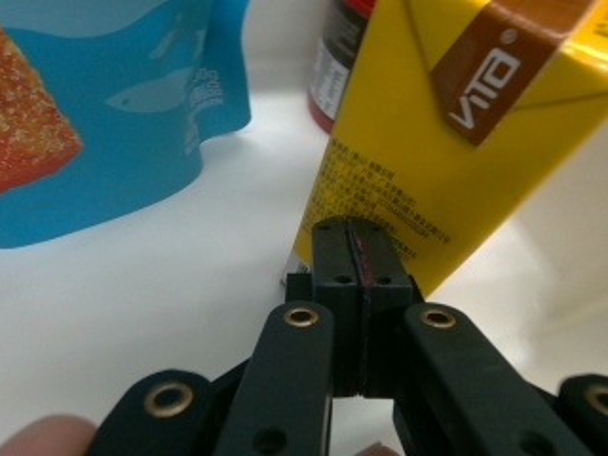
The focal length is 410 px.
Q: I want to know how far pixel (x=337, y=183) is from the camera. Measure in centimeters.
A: 11.9 cm
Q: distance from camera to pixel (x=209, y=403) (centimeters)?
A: 5.7 cm
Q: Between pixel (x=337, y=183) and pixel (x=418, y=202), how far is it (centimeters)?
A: 2.4 cm
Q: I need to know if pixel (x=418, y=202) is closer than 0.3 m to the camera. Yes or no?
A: yes
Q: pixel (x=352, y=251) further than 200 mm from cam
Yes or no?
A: no
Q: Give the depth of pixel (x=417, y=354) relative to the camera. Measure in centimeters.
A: 6.8 cm
